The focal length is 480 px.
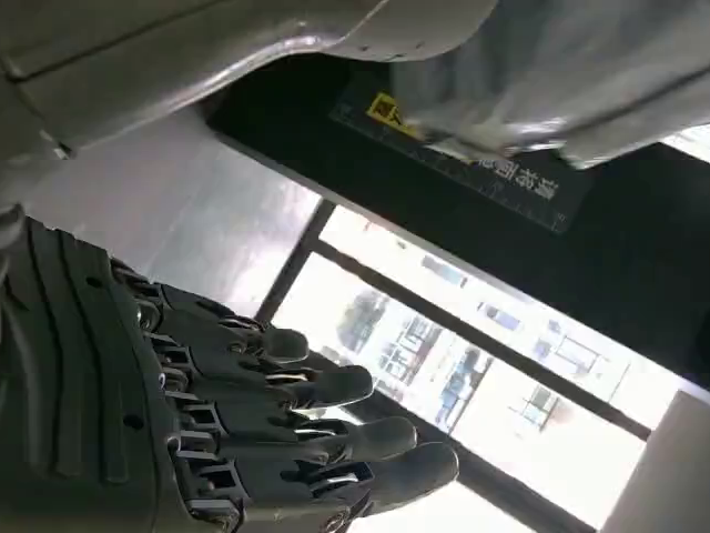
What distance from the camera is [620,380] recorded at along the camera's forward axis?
8.484ft

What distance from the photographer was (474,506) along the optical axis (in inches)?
101.84

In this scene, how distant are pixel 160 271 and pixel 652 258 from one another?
0.459 m

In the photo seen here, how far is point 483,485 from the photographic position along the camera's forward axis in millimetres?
2595

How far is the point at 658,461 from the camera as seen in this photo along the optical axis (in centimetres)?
227.2

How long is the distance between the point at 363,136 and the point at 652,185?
0.741ft

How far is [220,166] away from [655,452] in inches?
101.52

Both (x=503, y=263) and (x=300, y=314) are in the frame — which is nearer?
(x=503, y=263)

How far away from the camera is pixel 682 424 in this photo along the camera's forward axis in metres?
2.297

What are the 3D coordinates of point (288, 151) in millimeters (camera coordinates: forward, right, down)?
(411, -57, -98)

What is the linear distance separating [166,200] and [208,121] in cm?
8.6

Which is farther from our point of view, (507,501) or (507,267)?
(507,501)

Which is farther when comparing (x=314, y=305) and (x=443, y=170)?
(x=314, y=305)

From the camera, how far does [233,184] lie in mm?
571

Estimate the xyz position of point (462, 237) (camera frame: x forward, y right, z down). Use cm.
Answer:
(37.5, 8.3, -2.3)

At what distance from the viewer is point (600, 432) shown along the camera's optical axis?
253.8 centimetres

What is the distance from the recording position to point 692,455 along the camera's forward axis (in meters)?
2.226

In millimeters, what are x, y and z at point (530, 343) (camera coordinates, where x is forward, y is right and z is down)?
(2699, 982, 433)

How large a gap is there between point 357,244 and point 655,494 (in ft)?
6.397

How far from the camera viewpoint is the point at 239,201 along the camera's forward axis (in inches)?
23.88

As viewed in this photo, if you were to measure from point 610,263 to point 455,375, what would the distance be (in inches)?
97.30
